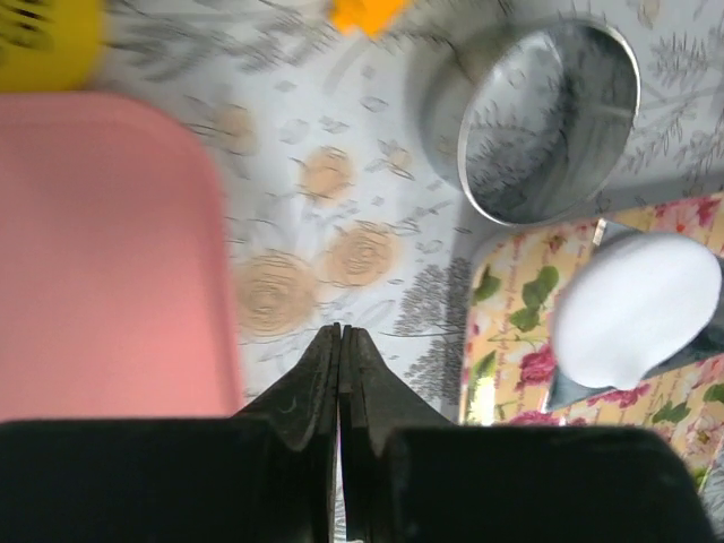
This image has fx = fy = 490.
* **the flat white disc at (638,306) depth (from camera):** 0.17 meters
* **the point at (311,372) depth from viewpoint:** 0.10 meters
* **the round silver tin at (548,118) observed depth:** 0.20 meters
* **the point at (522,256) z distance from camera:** 0.23 meters
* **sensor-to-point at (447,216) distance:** 0.21 meters
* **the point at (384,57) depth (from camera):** 0.17 meters
